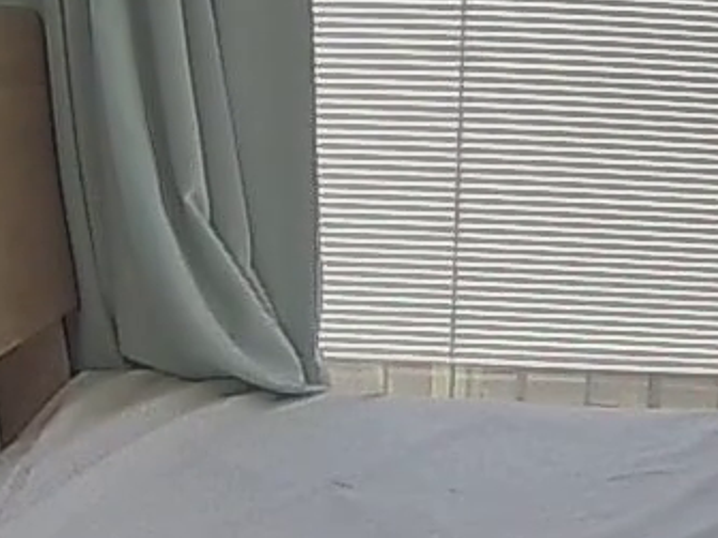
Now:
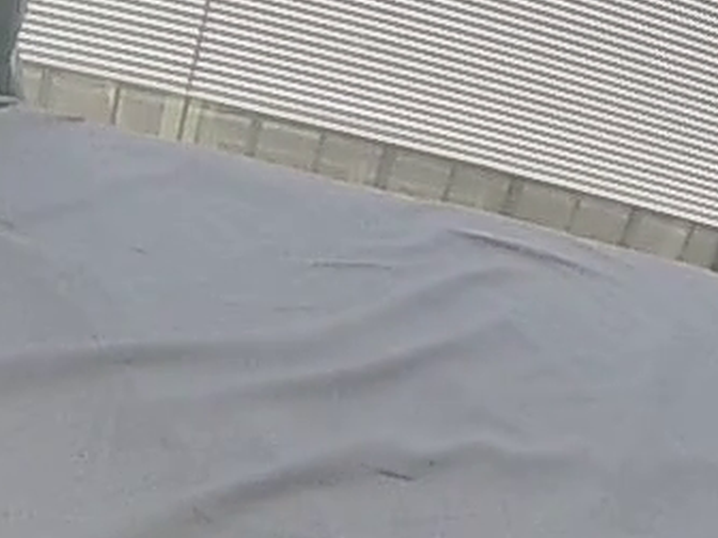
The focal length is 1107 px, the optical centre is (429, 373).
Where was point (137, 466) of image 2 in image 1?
out of view
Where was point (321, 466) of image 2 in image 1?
out of view
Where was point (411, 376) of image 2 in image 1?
out of view
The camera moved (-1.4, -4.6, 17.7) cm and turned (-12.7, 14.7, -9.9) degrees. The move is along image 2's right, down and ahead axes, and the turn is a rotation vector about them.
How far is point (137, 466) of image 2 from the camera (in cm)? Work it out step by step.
Same point in image 1: out of view, so can't triangulate
Estimated depth ≈ 64.1 cm
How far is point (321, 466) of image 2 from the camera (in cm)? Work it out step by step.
Same point in image 1: out of view, so can't triangulate
Estimated depth ≈ 70.8 cm
